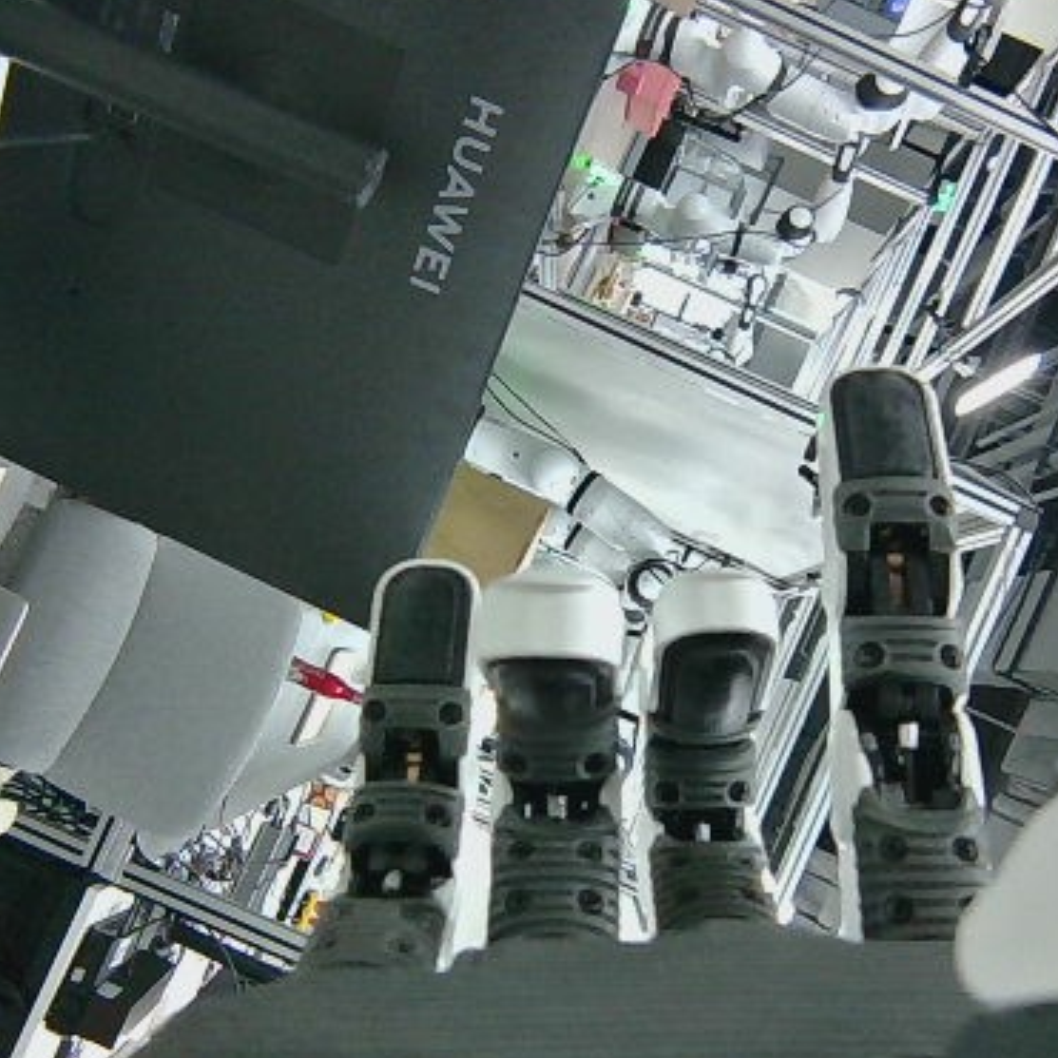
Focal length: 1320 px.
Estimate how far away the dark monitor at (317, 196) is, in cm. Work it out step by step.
Physical span ≈ 30.9 cm
Edges: (9, 84), (523, 272)
Span in pixels = √((523 - 9)² + (272 - 84)²) = 547 px
Distance = focal length × physical span / span in pixels = 1320 × 30.9 / 547 = 74.6 cm
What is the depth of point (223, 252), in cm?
75.5
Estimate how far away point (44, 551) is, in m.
2.011
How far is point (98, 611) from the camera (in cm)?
200.8
